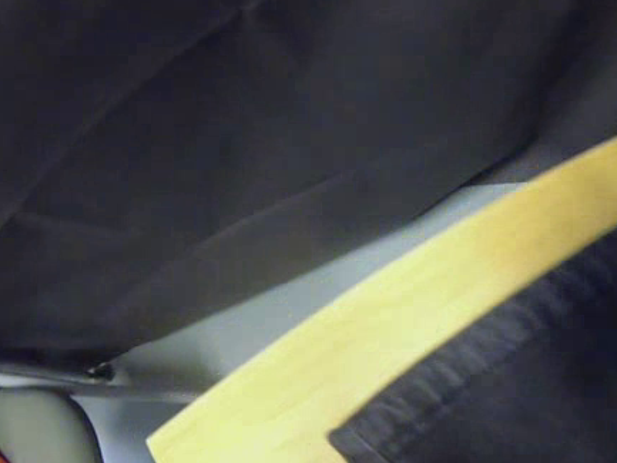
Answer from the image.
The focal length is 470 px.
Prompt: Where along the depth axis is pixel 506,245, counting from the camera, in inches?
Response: About 6.1 in from the camera.

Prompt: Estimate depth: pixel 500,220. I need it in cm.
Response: Roughly 16.0 cm.

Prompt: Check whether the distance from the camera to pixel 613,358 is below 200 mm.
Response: yes

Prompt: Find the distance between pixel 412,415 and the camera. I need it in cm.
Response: Somewhere near 14.4 cm.

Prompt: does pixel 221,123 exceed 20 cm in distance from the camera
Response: yes

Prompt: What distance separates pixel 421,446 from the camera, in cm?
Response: The camera is 13.9 cm from pixel 421,446.

